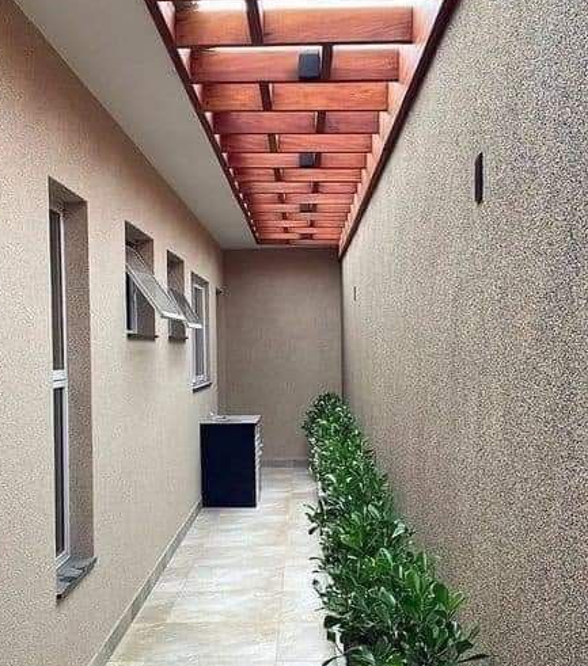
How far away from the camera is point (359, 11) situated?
3.03m

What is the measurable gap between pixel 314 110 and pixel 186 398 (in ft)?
11.7

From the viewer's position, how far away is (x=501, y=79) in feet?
5.86

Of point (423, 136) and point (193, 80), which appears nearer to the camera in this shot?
point (423, 136)

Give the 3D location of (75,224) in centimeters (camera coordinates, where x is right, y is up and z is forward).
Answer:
(-103, 51, 376)

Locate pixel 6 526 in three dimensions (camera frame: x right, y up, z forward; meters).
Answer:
(-0.95, -0.64, 2.63)

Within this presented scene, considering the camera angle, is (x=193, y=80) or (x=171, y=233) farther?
(x=171, y=233)

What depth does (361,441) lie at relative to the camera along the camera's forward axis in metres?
5.85

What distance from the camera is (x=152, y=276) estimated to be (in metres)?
5.32

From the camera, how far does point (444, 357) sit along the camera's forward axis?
2549 mm

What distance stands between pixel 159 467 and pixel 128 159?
7.26ft

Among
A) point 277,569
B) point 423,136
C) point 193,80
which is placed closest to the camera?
point 423,136

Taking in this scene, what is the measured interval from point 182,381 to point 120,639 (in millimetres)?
2683

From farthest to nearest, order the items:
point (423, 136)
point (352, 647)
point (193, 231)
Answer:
point (193, 231) > point (423, 136) > point (352, 647)

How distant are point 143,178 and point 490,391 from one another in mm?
3639

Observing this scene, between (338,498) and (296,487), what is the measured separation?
213 inches

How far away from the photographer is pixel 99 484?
3.96m

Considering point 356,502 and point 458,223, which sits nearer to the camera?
point 458,223

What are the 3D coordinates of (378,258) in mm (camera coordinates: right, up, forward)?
(534, 473, 4981)

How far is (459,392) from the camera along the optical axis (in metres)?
2.30

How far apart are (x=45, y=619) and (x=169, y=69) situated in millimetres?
2312

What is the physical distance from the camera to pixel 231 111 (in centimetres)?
397

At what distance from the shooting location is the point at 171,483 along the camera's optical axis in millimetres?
6140
